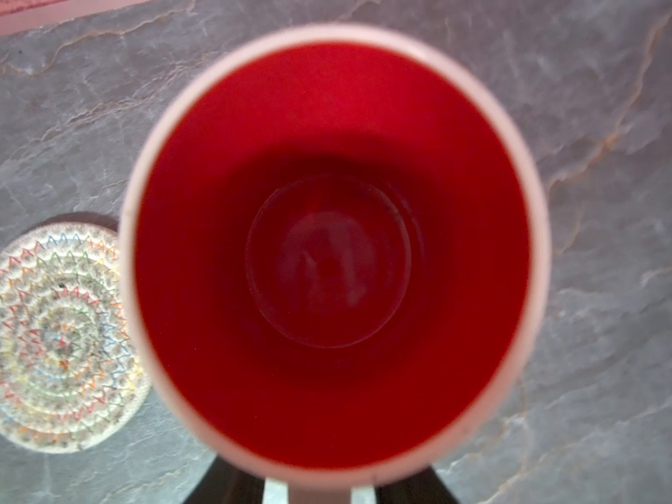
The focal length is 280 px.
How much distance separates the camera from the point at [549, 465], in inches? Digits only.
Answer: 5.8
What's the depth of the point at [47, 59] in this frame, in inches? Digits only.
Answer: 5.8
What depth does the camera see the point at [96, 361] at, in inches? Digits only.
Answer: 5.2
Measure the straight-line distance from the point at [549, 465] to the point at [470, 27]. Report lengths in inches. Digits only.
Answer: 8.4
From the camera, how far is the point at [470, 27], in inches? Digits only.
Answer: 6.3
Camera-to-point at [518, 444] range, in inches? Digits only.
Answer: 5.8
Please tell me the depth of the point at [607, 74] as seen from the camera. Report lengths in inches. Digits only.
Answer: 6.3
